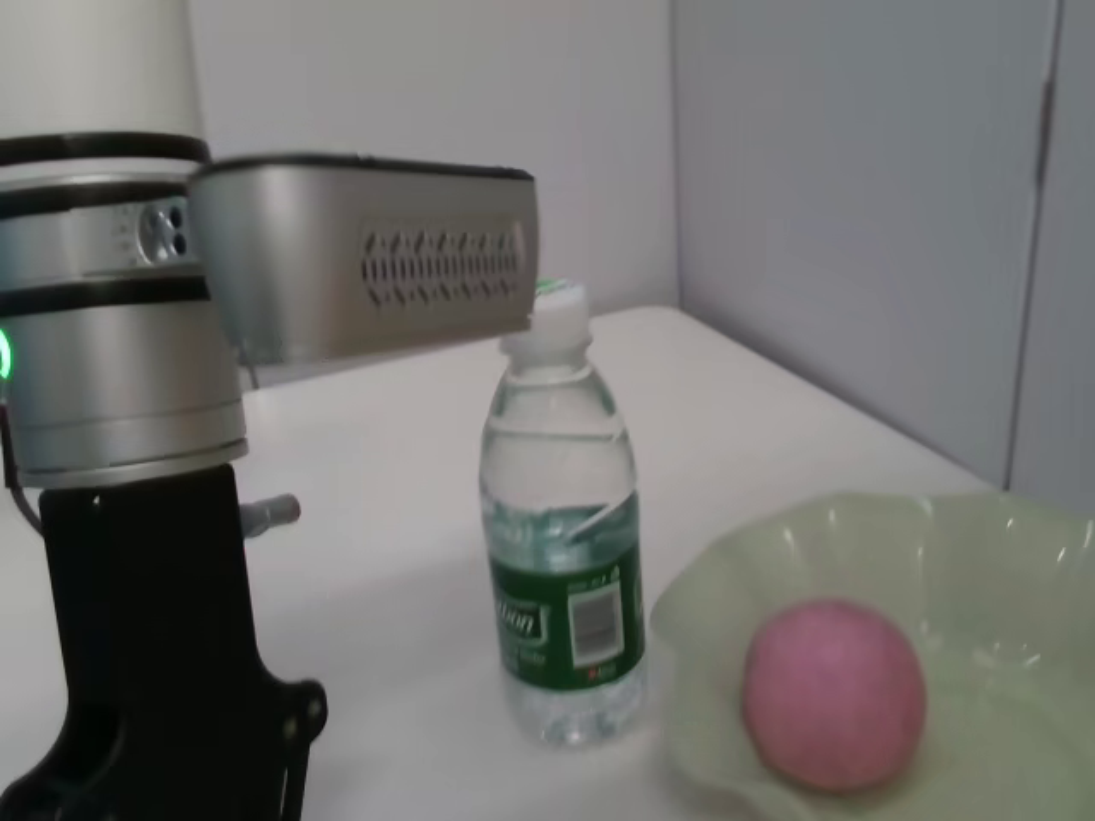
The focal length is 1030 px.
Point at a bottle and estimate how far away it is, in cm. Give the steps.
Location: (556, 462)
Edge pixels: (482, 518), (638, 507)
Size in pixels = √((638 − 482)² + (518 − 507)²) = 156 px
Real size ≈ 5.9 cm
Distance from the camera = focal length × real size ÷ size in pixels = 1030 × 5.9 ÷ 156 = 39.0 cm
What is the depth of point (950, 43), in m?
0.533
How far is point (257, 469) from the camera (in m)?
0.671
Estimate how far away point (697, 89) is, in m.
0.807
